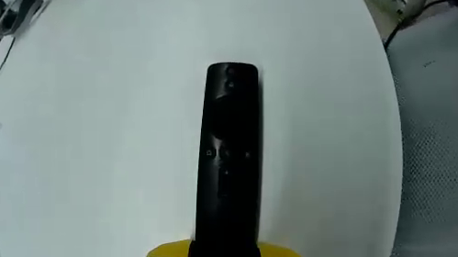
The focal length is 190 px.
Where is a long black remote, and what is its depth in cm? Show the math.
Location: (228, 192)
Endpoints: (198, 169), (258, 173)
Span in the image = sqrt((258 - 198)^2 + (173 - 169)^2) = 60 px
Physical span ≈ 3.5 cm
Depth = focal length * physical span / span in the image = 190 * 3.5 / 60 = 11.1 cm
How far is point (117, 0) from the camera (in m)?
0.176
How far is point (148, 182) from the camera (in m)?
0.132
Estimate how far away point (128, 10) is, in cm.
16.8
